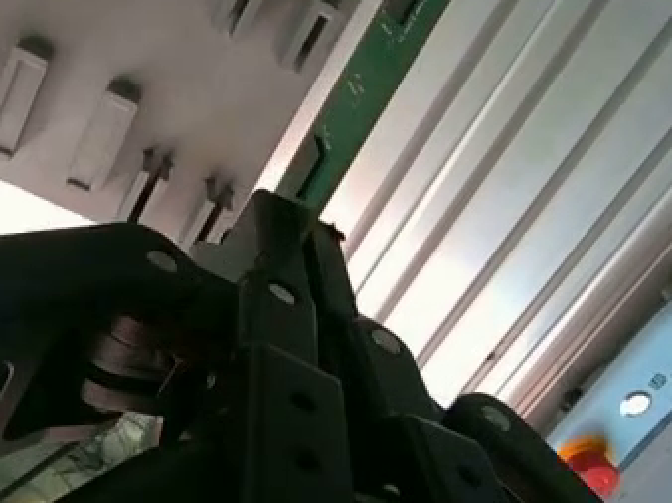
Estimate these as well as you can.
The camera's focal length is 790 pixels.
> Which is closer: the point at column 52, row 140, the point at column 315, row 406?
The point at column 315, row 406.
> Checking: how far is the point at column 205, row 498 from my camera right now? [centimetres]
Roughly 8.2cm.
> Could you estimate how far the point at column 116, row 134 is from the camera? [centimetres]
Roughly 38.4cm.
> distance from camera to the point at column 470, row 68? [centimetres]
Roughly 41.1cm.
> Depth-wise, the point at column 671, row 34 or the point at column 313, row 432: which comes first?
The point at column 313, row 432.
> How far do you reckon the point at column 470, row 68 is from the point at column 315, row 406? [centimetres]
Roughly 34.1cm.
